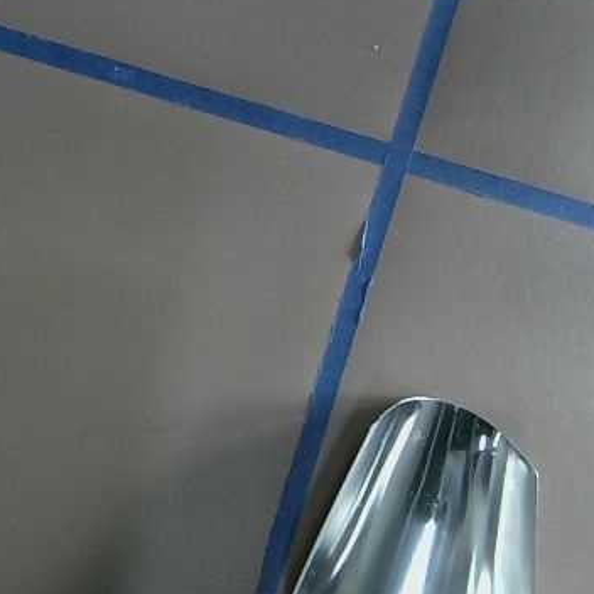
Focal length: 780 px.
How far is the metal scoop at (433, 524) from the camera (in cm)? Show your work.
Physical size ≈ 8.7 cm
Endpoints: (323, 524), (535, 524)
Apparent size = 535 − 323 = 212 px
Distance from the camera = focal length × physical size ÷ apparent size = 780 × 8.7 ÷ 212 = 32.0 cm
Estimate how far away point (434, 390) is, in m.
0.333
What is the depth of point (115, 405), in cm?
33.1
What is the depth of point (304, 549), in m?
0.334
